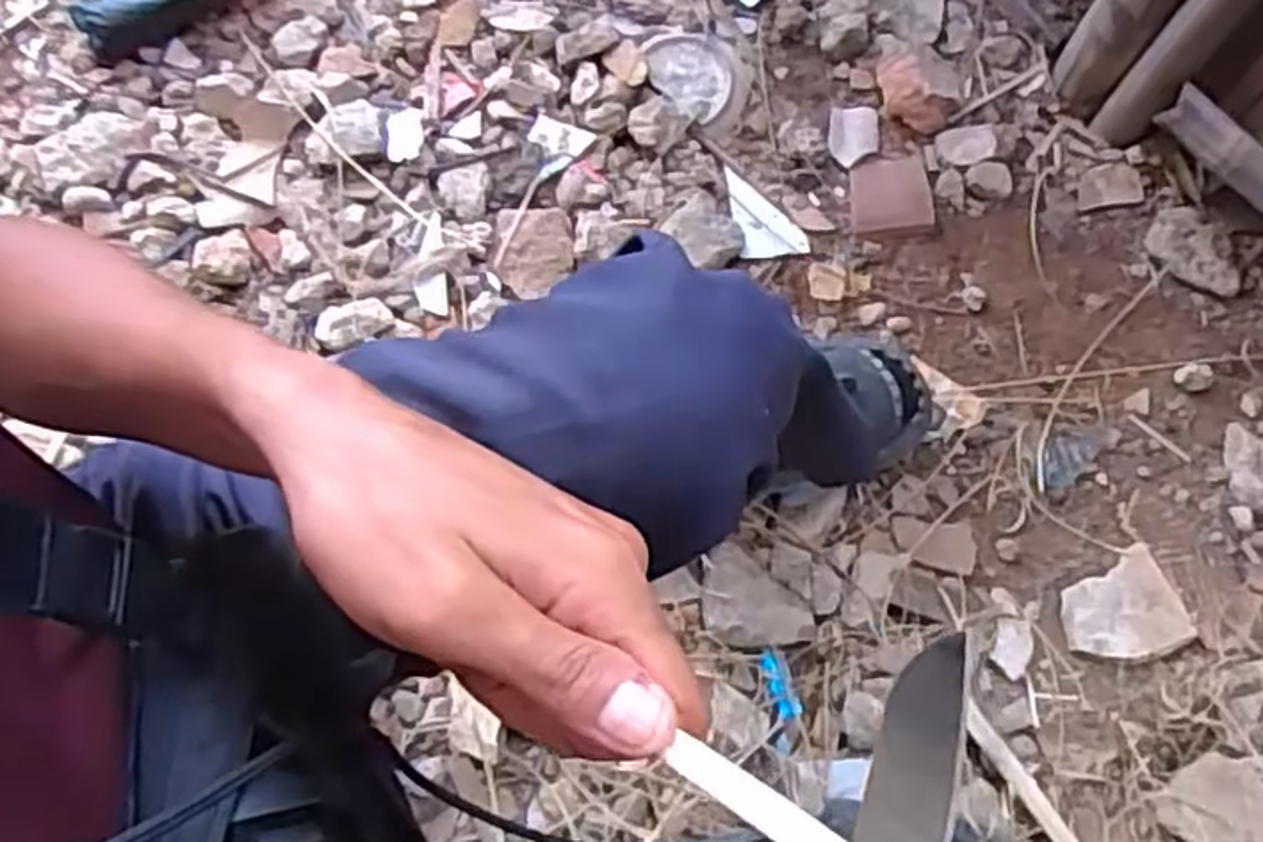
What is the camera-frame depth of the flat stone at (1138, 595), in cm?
98.7
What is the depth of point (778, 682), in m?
0.955
